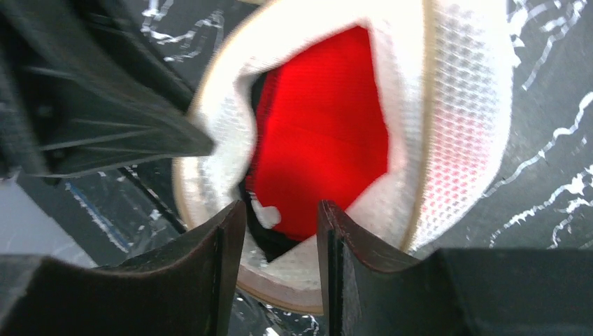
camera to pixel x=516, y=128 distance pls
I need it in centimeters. 19.6
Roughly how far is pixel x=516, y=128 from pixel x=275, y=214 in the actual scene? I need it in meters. 0.166
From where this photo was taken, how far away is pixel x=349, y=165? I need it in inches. 5.9
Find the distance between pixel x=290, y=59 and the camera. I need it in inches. 5.4
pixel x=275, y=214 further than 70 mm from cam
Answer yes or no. yes
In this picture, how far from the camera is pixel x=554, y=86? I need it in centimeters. 18.6
